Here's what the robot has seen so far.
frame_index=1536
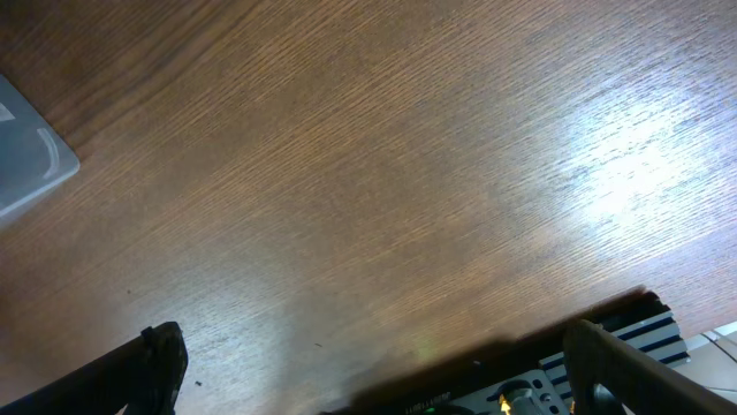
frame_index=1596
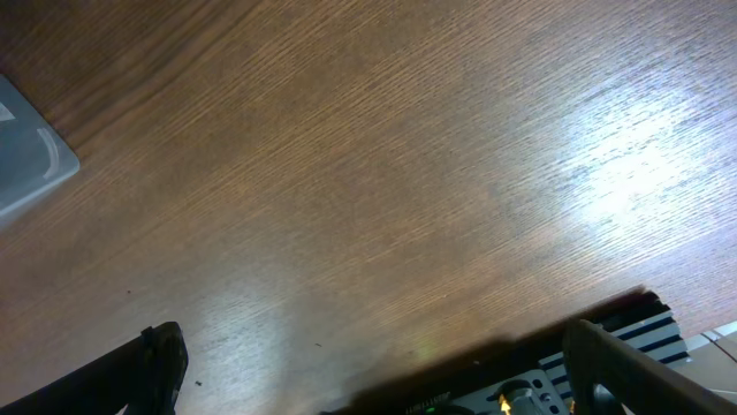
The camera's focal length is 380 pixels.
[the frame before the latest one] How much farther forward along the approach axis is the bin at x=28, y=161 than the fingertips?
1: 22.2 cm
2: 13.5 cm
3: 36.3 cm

2

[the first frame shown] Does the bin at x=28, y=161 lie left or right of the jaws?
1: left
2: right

1

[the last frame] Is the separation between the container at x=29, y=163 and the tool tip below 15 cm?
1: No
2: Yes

1

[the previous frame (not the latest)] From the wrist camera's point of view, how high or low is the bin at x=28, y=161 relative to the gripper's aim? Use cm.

up by 0.4 cm

